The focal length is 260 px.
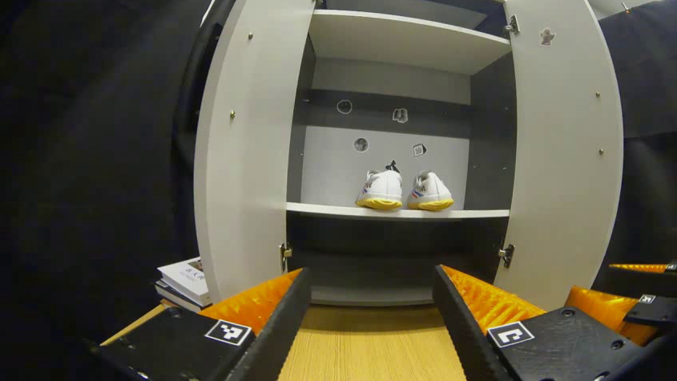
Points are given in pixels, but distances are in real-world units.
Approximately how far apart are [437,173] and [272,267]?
1.682 feet

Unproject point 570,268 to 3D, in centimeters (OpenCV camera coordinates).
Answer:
(33.6, 15.3, 25.0)

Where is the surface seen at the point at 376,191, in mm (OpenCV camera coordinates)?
(62, 2, 413)

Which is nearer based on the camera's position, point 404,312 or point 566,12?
point 566,12

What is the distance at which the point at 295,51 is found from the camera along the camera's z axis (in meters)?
0.383

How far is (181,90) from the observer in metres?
0.774

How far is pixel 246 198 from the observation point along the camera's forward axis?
28.7cm

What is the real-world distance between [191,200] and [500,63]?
3.518 feet

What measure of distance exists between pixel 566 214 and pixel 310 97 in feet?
2.151

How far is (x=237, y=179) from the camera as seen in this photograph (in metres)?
0.260

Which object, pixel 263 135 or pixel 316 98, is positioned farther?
pixel 316 98

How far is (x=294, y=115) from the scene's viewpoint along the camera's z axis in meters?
0.491

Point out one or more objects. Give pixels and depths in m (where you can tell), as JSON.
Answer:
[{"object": "open shoe cabinet", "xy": [400, 40], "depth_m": 0.484}, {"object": "wooden floor", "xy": [368, 373]}]

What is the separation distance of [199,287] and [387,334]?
1.374ft

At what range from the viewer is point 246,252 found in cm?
28.6

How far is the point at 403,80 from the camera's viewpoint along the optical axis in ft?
2.056

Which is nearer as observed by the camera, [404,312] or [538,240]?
[538,240]

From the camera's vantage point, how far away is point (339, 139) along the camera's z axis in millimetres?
665
